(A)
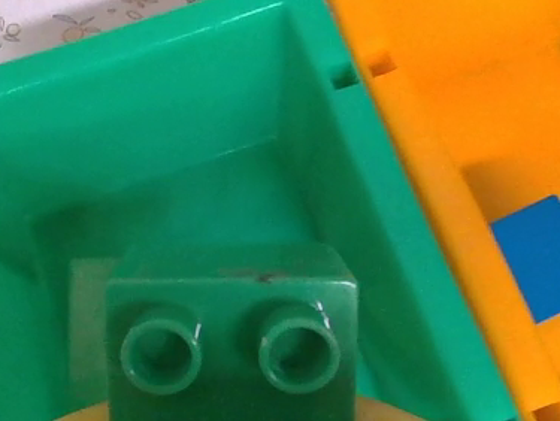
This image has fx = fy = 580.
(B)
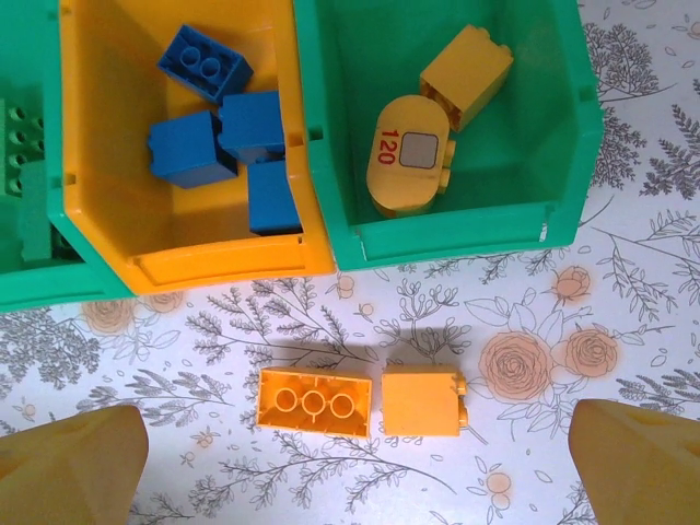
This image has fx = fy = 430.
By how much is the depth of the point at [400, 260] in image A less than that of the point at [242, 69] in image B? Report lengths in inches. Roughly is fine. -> 5 inches
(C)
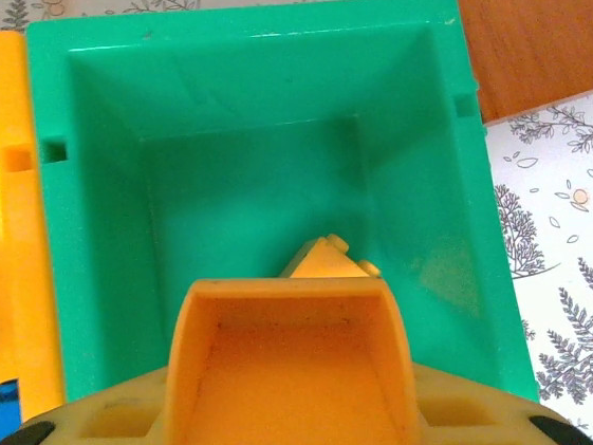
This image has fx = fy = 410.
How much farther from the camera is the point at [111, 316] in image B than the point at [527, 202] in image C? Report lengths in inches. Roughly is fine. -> 3 inches
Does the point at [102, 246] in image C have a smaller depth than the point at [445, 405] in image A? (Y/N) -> Y
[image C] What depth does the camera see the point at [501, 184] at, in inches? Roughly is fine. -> ~8 inches
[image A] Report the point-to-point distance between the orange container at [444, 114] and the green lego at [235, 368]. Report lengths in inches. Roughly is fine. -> ~7 inches
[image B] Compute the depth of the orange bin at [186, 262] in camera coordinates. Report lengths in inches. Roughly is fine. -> ~9 inches
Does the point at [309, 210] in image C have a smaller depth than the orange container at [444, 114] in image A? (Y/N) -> Y
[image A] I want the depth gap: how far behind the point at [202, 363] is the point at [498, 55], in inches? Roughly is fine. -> ~6 inches
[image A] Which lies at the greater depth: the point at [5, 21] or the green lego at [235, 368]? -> the point at [5, 21]
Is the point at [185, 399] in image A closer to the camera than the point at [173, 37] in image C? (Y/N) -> Y
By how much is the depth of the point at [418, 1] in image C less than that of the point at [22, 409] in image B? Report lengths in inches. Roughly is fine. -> 7 inches
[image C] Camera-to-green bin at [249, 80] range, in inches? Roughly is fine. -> ~5 inches
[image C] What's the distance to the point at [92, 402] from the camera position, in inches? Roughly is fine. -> ~3 inches
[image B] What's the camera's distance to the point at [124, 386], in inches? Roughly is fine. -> ~11 inches
